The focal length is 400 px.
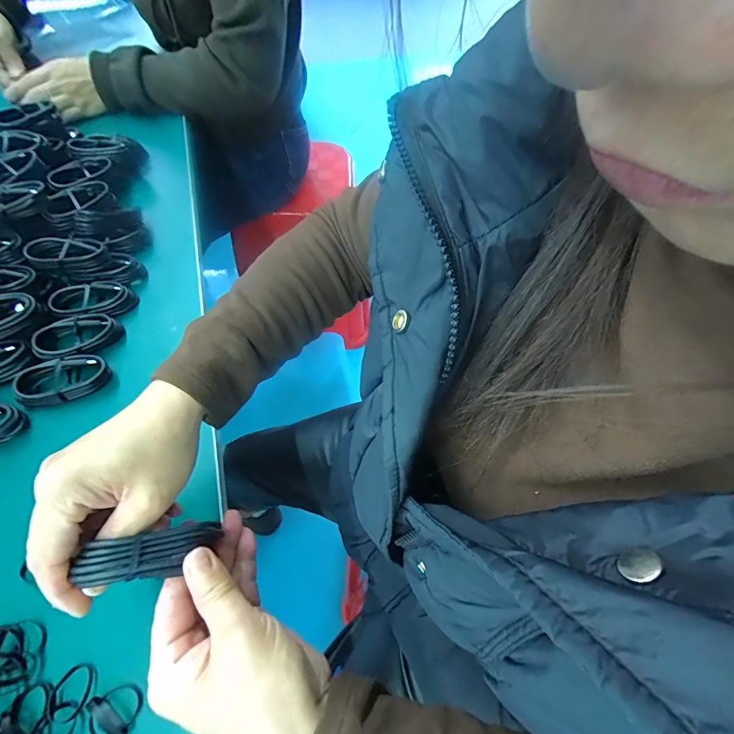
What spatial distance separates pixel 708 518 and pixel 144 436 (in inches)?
9.63

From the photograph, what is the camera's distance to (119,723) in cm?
24.6

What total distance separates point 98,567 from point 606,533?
240 mm

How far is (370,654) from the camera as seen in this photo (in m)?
0.45

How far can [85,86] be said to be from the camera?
538mm

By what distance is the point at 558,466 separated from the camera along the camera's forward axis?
0.529 feet

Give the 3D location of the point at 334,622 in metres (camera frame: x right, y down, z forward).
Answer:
(-0.072, 0.566, 0.886)

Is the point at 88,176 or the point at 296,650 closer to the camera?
the point at 296,650

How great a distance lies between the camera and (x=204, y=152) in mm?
665

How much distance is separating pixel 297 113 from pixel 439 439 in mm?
792

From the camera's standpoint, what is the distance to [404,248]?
18.6 cm

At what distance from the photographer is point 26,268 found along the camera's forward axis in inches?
15.28

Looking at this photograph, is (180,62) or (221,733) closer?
(221,733)

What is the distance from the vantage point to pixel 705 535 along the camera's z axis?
10.4cm

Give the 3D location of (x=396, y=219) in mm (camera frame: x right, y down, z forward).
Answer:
(14, -70, 188)

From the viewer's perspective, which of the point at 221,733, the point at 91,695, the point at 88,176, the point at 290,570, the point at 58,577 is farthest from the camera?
the point at 290,570

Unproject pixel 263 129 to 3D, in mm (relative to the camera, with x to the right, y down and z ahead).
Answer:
(-187, -430, 722)

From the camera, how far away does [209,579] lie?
0.22 m

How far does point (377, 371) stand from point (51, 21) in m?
0.81

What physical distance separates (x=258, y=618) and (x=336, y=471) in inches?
9.85

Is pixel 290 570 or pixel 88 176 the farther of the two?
pixel 290 570

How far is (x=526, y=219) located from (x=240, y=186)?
0.76 metres

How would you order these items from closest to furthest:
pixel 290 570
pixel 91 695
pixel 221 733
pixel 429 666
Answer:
1. pixel 221 733
2. pixel 91 695
3. pixel 429 666
4. pixel 290 570
